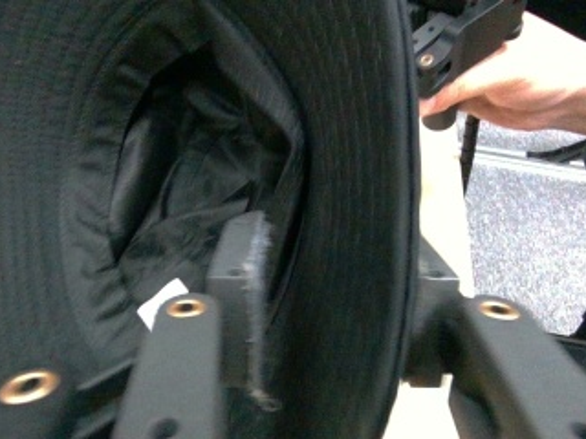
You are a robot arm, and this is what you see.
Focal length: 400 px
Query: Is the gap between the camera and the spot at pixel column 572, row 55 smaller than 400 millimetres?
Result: yes
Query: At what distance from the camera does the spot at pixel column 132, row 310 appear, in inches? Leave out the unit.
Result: 8.7
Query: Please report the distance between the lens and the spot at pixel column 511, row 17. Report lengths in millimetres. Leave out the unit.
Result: 202
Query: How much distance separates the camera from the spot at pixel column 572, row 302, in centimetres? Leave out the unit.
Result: 97.6
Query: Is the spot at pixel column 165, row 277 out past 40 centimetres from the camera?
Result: no
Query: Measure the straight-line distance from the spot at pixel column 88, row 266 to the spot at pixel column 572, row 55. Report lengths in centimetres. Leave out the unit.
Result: 29.5
